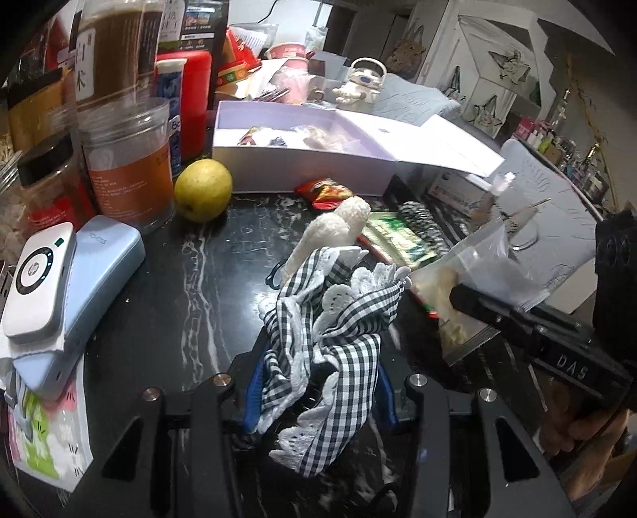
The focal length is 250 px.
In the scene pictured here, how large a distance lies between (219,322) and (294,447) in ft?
0.36

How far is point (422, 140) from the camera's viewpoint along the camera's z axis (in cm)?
37.9

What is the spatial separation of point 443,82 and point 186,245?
92.43 inches

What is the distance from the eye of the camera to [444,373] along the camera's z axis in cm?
16.9

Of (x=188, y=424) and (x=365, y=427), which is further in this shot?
(x=365, y=427)

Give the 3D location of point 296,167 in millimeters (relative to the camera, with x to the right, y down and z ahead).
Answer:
(-23, -111, 250)

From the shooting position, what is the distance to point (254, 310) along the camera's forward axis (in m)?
0.17

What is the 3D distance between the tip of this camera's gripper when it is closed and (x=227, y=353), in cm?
6.2

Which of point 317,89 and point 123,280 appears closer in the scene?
point 123,280

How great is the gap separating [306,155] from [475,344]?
235 mm

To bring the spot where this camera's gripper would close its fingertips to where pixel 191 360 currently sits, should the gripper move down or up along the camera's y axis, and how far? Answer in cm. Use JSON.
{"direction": "down", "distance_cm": 2.3}

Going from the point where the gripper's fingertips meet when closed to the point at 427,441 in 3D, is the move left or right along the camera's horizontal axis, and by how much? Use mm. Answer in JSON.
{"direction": "right", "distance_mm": 30}

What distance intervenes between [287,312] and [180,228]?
17.1cm

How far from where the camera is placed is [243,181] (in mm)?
241

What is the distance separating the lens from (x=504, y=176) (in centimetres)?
28.8

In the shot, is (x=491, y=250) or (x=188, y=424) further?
(x=491, y=250)

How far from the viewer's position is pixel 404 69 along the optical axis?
1.58 m

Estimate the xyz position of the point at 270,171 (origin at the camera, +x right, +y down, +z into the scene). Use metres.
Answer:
(-0.050, -0.105, 0.243)

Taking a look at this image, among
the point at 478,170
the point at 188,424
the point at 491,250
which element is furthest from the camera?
the point at 478,170

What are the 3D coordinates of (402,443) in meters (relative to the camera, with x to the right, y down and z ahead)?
(0.058, 0.117, 0.127)

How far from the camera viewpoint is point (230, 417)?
0.204 feet

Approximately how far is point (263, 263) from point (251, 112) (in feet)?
1.05

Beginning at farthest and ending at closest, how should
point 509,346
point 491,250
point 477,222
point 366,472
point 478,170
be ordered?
point 478,170 → point 477,222 → point 509,346 → point 491,250 → point 366,472

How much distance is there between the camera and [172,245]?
0.18m

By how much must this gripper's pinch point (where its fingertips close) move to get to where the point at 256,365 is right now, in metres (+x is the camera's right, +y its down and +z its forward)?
(-0.022, 0.001, -0.047)

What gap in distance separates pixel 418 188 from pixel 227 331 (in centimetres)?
38.4

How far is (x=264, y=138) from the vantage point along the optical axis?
25.3cm
